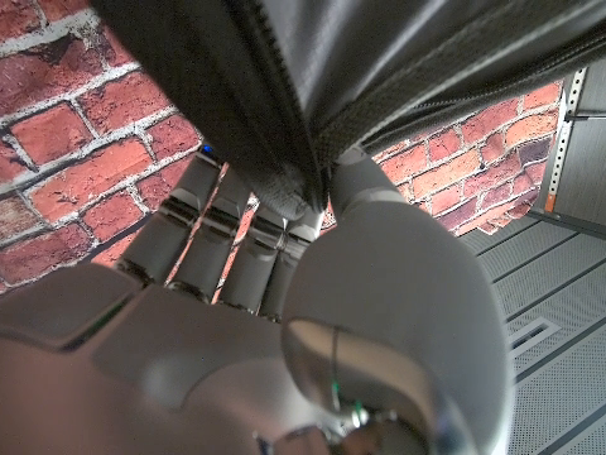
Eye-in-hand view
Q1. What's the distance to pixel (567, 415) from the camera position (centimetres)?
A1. 113.1

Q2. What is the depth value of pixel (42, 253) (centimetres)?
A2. 42.0

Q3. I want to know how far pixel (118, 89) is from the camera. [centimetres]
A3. 40.4

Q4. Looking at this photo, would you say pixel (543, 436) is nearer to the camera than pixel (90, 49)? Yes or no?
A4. no

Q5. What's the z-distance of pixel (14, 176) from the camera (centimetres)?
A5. 35.7

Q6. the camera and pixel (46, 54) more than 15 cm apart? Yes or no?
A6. yes

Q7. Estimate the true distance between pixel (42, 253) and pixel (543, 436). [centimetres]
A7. 159.0

